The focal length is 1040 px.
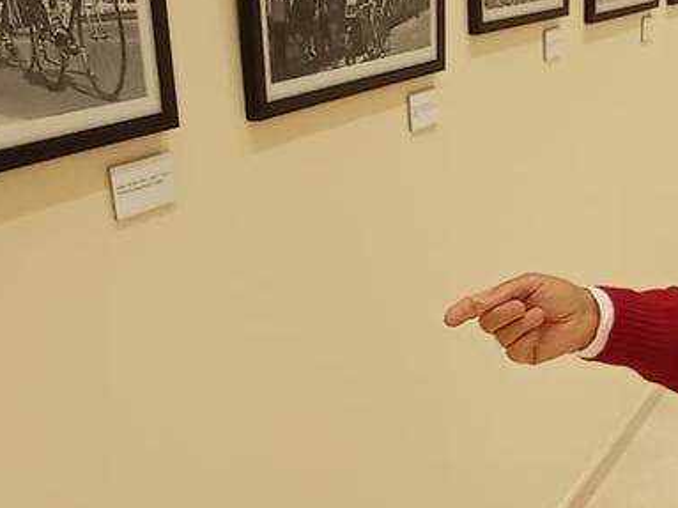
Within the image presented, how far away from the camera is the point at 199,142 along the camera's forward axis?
1.46 m

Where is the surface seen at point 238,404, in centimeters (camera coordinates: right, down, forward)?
(-14, 23, 159)

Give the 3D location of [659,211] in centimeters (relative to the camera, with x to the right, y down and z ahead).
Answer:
(109, -15, 346)

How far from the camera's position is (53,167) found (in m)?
1.26

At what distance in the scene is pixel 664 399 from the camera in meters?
3.77

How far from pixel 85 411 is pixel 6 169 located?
1.06ft

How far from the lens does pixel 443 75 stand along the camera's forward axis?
204 cm

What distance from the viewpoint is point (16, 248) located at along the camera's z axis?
48.3 inches

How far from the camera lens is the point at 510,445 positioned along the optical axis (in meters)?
2.53

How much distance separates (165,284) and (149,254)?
0.17 ft

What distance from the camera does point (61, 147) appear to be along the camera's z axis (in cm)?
122

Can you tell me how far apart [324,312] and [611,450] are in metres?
1.87

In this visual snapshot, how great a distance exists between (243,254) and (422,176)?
1.78 ft

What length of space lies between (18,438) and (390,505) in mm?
938

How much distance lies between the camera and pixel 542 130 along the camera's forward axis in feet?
8.18

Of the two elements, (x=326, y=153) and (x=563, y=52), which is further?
(x=563, y=52)

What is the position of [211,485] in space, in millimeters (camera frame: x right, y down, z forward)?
(-182, 343, 1552)

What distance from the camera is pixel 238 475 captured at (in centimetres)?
160

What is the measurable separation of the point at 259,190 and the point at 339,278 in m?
0.27
